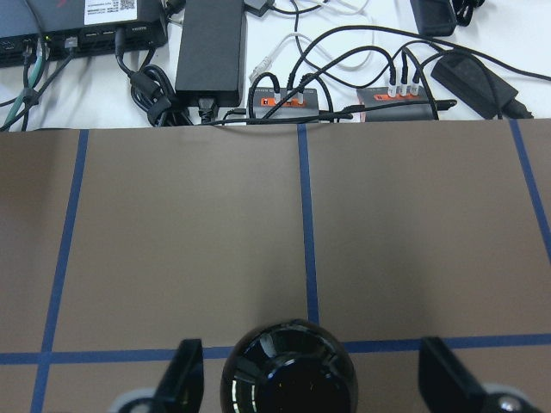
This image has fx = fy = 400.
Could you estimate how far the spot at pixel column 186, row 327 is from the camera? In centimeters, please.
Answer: 36.4
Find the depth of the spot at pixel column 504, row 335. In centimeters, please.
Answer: 36.4
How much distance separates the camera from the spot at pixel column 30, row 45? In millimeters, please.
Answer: 530
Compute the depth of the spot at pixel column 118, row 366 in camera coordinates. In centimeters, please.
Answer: 35.0
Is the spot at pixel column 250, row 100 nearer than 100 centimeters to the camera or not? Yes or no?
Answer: Yes.
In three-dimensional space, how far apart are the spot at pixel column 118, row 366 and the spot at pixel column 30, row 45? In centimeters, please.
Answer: 44.3
